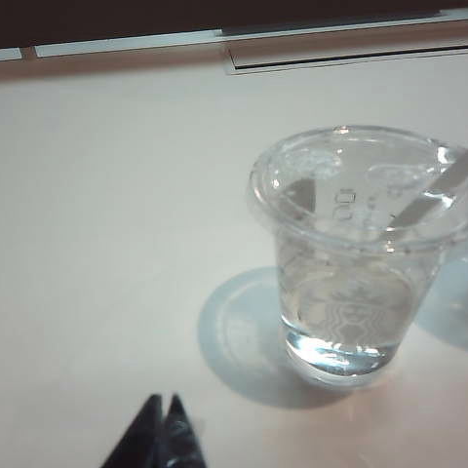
gripper advance needed to reach the straw at (464, 172) - 9.1 cm
gripper advance needed to reach the small coffee cup at (370, 244) - 7.3 cm
the small coffee cup at (370, 244) L-R distance from jaws - right: 6.7 cm
the straw at (464, 172) left or right of hand - right
Cam-frame fingertip up/down to face the straw at (464, 172) - up
